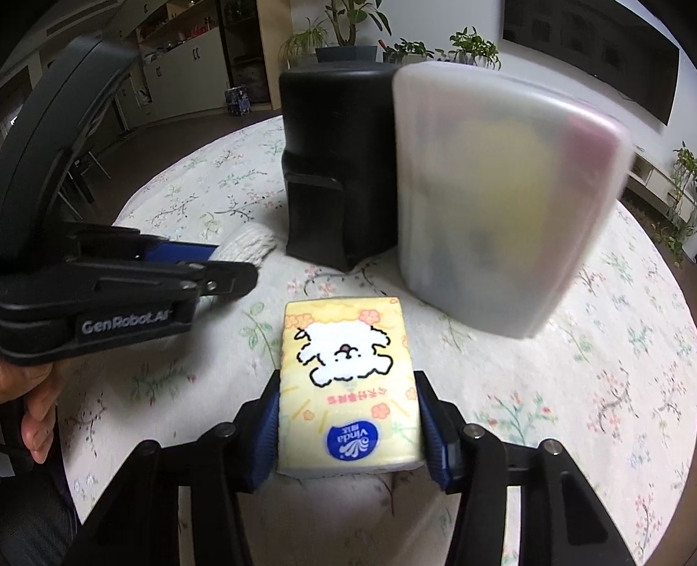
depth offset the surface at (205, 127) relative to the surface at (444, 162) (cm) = 190
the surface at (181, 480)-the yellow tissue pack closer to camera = surface at (181, 480)
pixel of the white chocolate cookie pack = No white chocolate cookie pack in this image.
